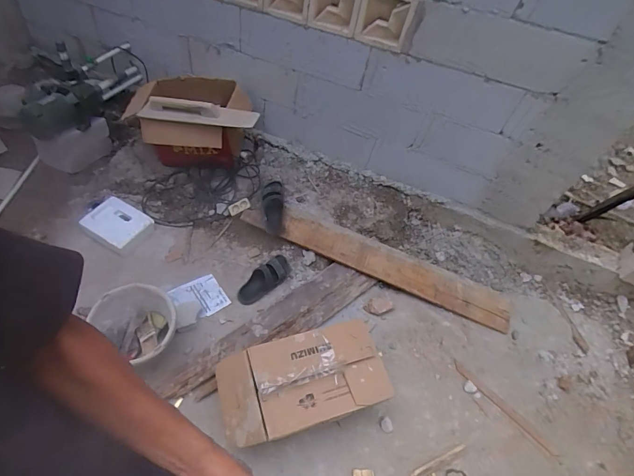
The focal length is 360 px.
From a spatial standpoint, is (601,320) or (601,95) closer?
(601,95)

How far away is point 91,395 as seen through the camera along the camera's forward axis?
37.7 cm

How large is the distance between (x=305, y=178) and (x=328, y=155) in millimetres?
163

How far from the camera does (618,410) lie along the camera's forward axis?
1.477 m

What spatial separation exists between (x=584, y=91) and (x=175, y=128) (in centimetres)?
151.5

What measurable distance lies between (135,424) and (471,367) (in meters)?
1.398

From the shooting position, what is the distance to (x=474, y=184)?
171.2 centimetres

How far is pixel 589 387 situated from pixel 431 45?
1427 millimetres

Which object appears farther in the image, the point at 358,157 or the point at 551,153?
the point at 358,157

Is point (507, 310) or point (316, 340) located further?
point (507, 310)

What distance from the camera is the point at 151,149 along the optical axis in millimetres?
1730

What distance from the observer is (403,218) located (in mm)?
1824

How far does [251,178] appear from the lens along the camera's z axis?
175.8cm

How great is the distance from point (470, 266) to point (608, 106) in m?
0.784

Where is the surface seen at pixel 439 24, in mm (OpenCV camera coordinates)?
(416, -739, 1307)

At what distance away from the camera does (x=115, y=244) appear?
1.533m

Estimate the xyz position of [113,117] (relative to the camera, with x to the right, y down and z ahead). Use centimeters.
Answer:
(-115.5, -68.2, 195.9)

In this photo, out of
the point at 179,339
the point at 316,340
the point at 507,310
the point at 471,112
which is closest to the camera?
the point at 316,340

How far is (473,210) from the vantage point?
1811 mm

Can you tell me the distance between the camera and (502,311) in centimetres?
165.8

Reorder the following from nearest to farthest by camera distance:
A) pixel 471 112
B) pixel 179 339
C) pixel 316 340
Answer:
pixel 316 340 → pixel 179 339 → pixel 471 112

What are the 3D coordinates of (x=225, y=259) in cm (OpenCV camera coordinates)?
(-41.5, 9.5, 159.4)

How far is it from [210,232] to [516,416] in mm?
1425
